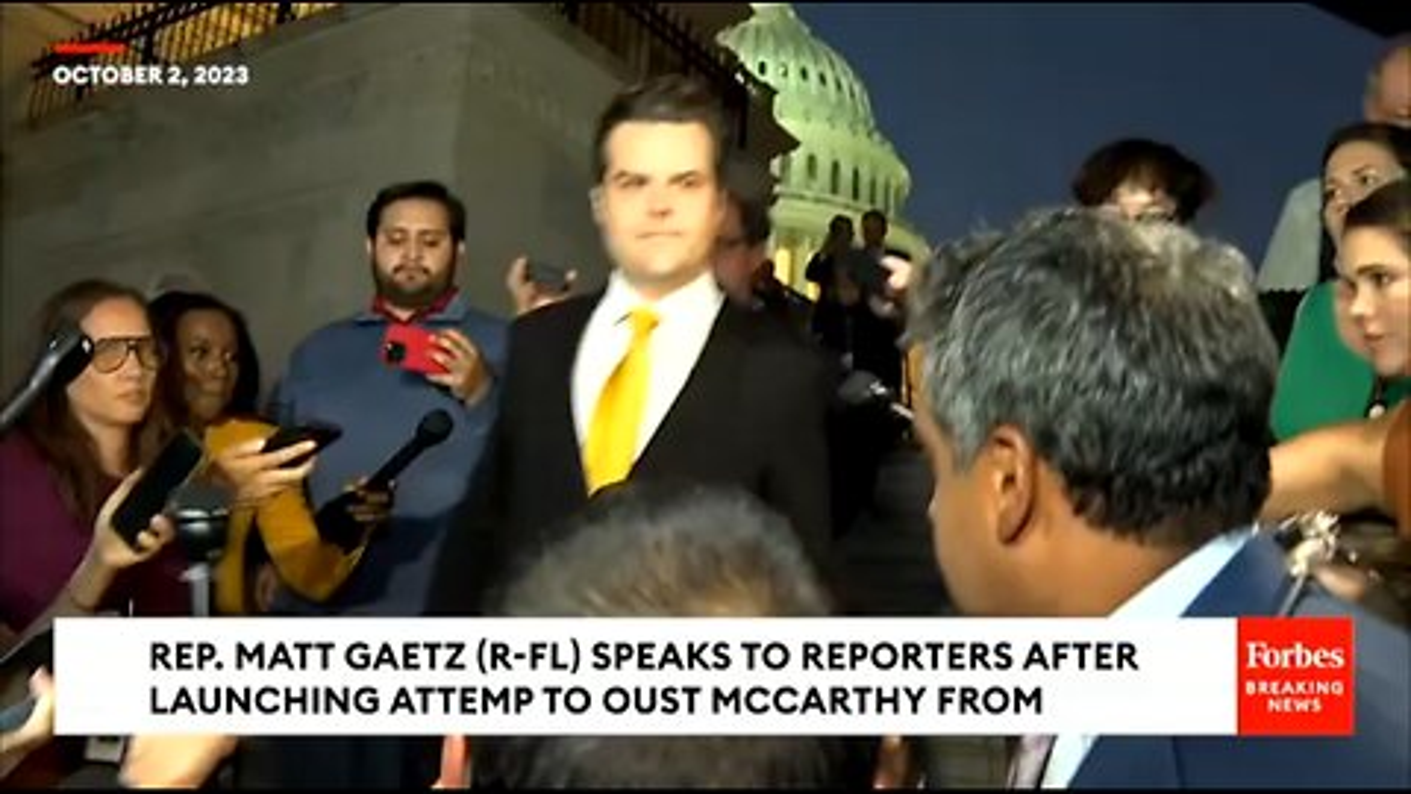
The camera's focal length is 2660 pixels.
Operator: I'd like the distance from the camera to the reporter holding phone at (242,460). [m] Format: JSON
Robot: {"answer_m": 3.55}
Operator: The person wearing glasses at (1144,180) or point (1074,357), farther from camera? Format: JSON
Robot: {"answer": "person wearing glasses at (1144,180)"}
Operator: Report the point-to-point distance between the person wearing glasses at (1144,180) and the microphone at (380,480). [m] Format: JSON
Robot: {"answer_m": 1.14}
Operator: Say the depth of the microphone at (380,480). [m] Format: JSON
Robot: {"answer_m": 3.56}
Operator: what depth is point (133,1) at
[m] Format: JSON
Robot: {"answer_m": 3.96}
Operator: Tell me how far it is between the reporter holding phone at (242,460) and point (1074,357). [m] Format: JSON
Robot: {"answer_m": 1.33}
